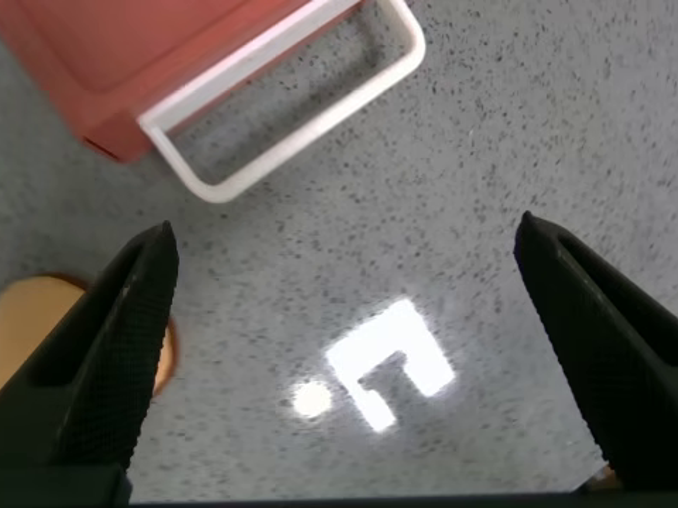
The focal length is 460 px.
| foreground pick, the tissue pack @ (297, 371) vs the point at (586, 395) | Tissue pack not visible. |
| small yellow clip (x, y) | Can't see any small yellow clip. |
